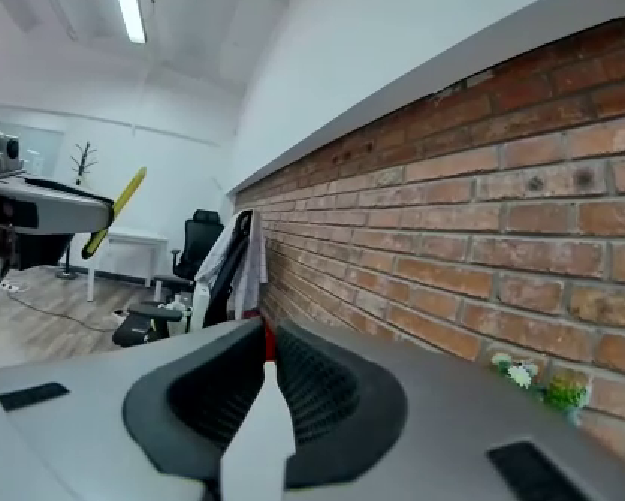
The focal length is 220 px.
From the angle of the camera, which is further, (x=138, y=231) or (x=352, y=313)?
(x=138, y=231)

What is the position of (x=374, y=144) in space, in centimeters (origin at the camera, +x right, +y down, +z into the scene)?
(21.0, -33.2, 67.2)

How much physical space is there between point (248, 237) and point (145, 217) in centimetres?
244.2

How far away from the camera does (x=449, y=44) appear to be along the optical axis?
11.04 inches

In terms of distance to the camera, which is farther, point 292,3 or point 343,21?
point 292,3

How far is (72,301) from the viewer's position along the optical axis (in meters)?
1.548

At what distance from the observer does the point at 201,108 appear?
2.656 meters

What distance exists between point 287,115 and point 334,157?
1.265ft

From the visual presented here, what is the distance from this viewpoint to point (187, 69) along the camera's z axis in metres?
2.353

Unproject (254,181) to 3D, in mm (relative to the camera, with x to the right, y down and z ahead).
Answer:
(-494, -594, 1842)

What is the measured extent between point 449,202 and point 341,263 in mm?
400

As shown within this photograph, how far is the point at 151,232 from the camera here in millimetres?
2528

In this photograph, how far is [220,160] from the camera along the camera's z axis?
294.8 cm

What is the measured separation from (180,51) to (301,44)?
254.1 centimetres

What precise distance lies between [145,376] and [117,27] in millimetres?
4170

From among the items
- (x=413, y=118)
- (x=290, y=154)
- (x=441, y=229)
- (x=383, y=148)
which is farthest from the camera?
(x=290, y=154)

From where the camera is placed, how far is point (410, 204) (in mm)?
551

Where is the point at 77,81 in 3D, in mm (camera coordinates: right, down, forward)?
(-3399, -2370, 1565)

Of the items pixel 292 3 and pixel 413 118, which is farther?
pixel 292 3

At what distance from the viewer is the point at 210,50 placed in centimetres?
201.6

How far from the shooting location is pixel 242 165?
1992 mm

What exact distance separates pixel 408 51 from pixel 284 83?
1.034m

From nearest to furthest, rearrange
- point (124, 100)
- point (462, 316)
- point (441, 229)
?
point (462, 316) → point (441, 229) → point (124, 100)
